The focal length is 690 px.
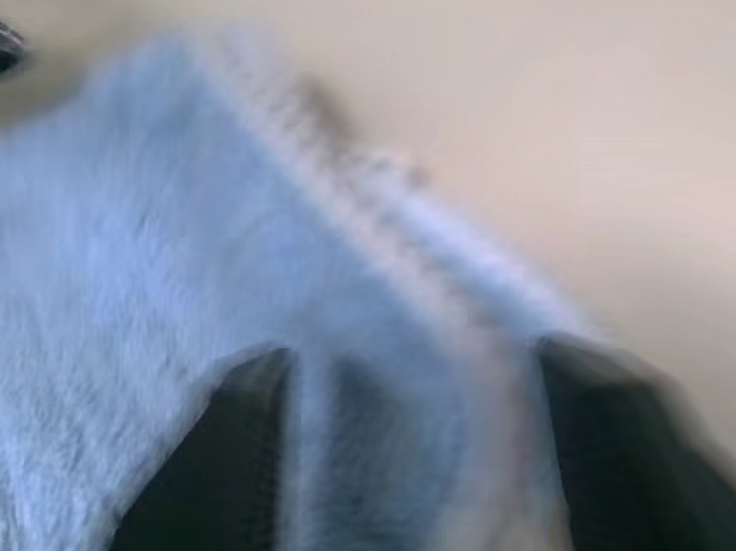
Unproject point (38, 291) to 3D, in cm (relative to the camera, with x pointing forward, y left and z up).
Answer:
(15.4, 7.5, -0.4)

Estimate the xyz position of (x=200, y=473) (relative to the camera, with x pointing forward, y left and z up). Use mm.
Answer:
(70, 18, -21)

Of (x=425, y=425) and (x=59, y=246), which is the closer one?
(x=425, y=425)

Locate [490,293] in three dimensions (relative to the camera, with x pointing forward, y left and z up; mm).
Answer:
(129, -23, -4)

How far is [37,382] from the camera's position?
135 mm

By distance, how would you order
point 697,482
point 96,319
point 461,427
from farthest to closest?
point 96,319 > point 461,427 > point 697,482

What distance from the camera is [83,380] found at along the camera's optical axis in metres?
0.133

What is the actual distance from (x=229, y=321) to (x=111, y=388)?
0.026 meters

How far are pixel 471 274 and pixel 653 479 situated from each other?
0.069 meters

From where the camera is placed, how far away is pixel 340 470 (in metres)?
0.106

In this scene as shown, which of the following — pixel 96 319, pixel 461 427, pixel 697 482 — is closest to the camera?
pixel 697 482

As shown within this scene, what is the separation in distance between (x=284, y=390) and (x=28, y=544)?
5.8 centimetres

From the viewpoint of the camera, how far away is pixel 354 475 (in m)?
0.105

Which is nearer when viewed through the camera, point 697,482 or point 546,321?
point 697,482

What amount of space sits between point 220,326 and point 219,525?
0.074 metres

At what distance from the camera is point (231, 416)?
0.078 m

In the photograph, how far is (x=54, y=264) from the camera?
0.522 ft

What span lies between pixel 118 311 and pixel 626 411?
10.7 centimetres

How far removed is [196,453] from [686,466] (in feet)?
0.168

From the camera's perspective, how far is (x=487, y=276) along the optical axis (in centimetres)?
13.4

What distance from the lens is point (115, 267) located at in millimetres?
153

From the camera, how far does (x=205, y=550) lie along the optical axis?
0.061 meters

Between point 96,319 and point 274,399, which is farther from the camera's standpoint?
point 96,319
